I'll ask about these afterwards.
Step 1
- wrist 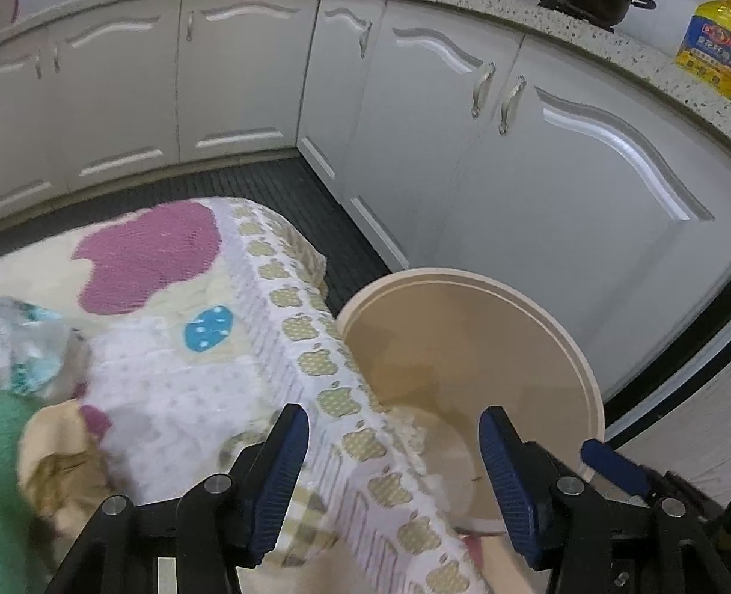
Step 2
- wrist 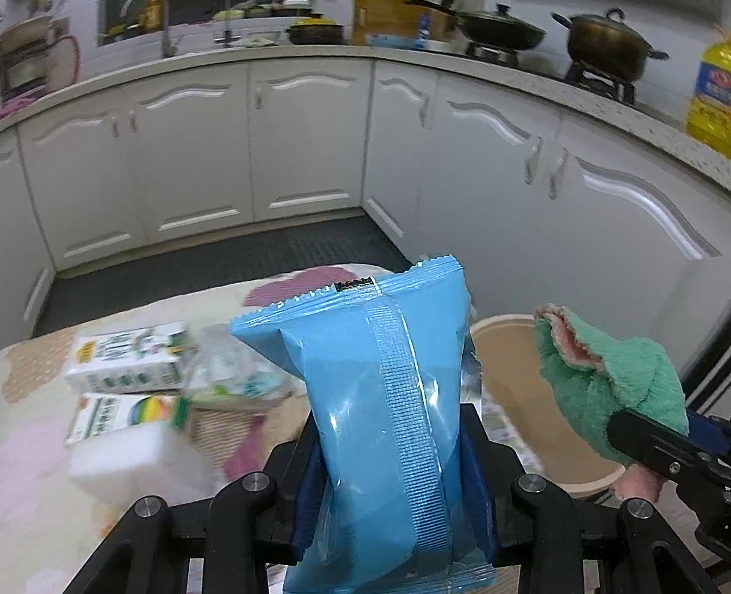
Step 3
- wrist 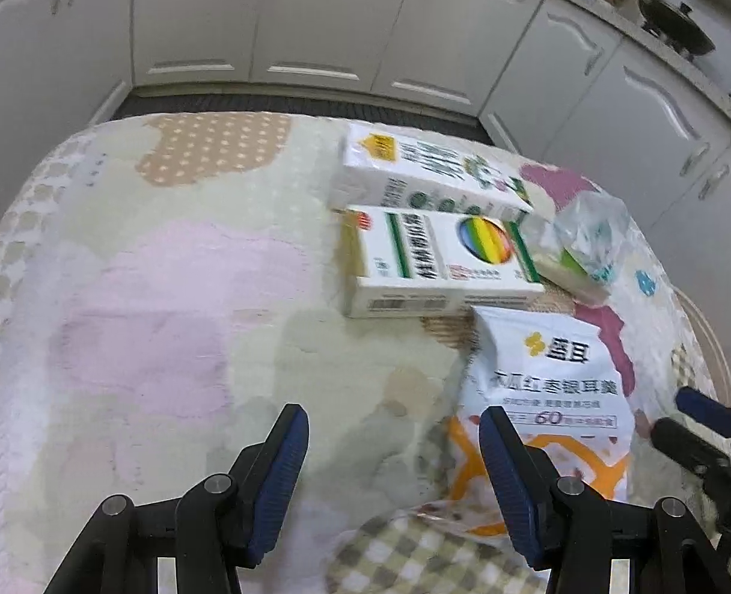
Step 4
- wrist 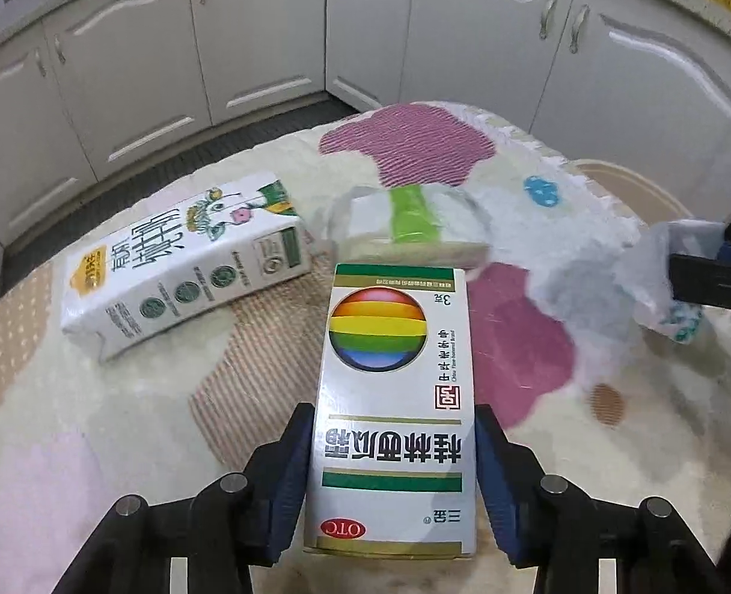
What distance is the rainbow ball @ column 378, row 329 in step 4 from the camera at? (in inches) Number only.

4.9

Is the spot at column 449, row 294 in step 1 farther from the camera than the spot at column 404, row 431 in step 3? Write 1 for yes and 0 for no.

1

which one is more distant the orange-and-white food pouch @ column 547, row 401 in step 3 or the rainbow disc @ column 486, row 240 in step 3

rainbow disc

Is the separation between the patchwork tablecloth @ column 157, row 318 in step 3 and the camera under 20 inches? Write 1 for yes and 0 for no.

1

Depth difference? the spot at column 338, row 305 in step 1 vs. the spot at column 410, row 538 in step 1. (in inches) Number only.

30.3

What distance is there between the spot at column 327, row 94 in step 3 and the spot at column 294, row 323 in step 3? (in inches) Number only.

52.4

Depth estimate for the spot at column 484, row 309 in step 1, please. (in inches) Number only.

15.7

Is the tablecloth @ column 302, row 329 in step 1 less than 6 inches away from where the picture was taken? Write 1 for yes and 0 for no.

0

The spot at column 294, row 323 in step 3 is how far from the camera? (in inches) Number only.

6.7

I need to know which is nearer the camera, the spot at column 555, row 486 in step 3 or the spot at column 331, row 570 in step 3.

spot at column 555, row 486 in step 3

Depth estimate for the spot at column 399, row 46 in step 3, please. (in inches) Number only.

43.3

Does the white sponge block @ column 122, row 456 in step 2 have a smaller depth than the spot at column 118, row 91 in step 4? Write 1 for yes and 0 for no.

1

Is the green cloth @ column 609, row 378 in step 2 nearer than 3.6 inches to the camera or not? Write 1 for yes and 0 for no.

0

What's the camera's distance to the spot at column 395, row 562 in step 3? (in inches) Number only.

4.7

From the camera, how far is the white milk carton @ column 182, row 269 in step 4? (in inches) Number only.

5.4

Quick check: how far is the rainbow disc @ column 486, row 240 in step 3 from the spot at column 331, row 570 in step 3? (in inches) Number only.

6.9

